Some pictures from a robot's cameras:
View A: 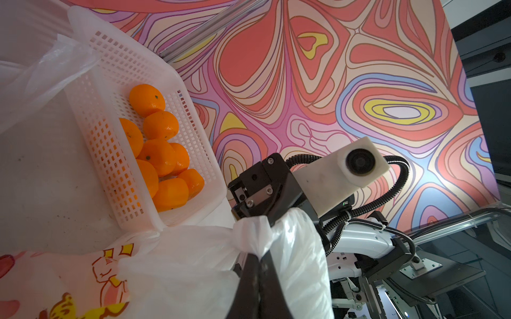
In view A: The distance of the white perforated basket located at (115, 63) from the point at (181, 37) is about 15.8 inches.
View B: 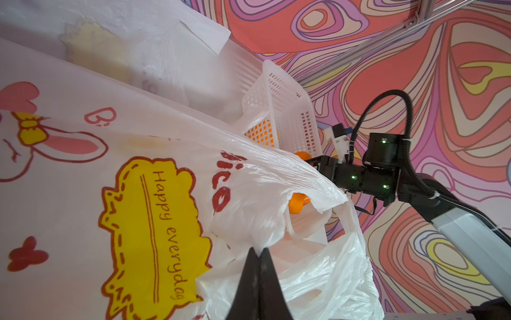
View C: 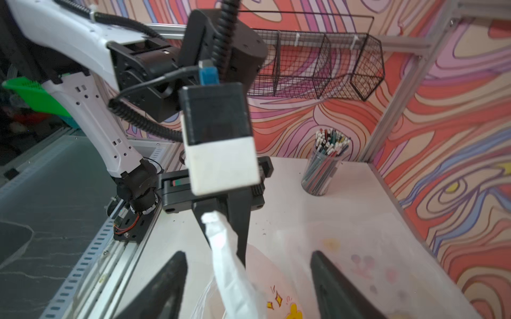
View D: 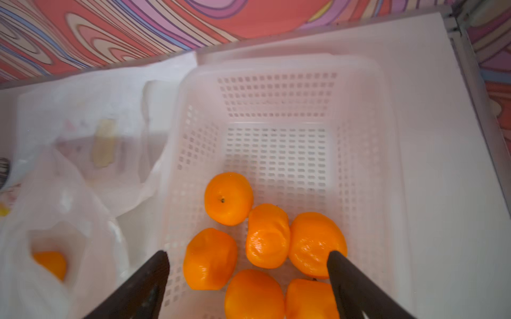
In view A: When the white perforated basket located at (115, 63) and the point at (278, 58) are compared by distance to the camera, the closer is the white perforated basket located at (115, 63).
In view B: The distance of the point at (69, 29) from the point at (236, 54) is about 13.3 inches.
